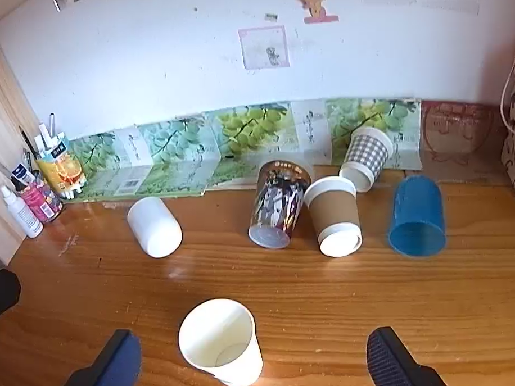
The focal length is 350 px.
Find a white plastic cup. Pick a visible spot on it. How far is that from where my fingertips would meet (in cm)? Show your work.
Where the fingertips would meet: at (259, 334), depth ≈ 12.9 cm
White plastic cup: at (154, 226), depth ≈ 47.2 cm
Forward = object depth − fingertip depth = 47.2 − 12.9 = 34.3 cm
Right of the fingertips ≈ -14.3 cm
Down from the fingertips ≈ -5.4 cm
Total distance = √(forward² + right² + down²) = √(34.3² + (-14.3)² + (-5.4)²) = 37.6 cm
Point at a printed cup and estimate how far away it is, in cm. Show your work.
Pixel: (370, 150)
Edges: (348, 148), (382, 169)
Span in the image = √((382 − 348)² + (169 − 148)²) = 40 px
Physical span ≈ 5.8 cm
Depth = focal length × physical span ÷ span in the image = 350 × 5.8 ÷ 40 = 50.8 cm
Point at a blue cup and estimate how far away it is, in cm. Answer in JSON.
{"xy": [420, 236], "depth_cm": 41.3}
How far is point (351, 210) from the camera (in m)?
0.409
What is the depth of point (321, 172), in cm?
56.7
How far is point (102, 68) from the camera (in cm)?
53.5
